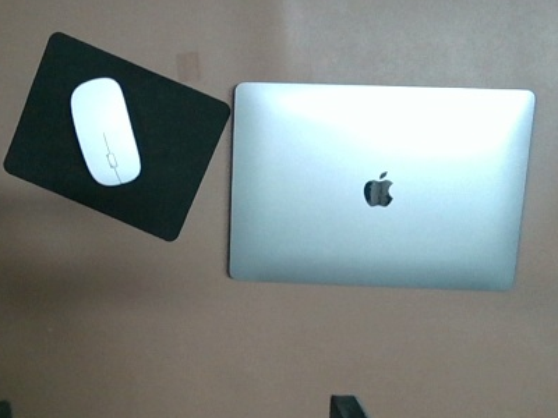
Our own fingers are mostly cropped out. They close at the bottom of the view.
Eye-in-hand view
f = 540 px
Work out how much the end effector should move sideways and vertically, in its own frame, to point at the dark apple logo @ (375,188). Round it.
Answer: right 18 centimeters and up 4 centimeters
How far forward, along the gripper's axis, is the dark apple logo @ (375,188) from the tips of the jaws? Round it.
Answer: 40 centimeters
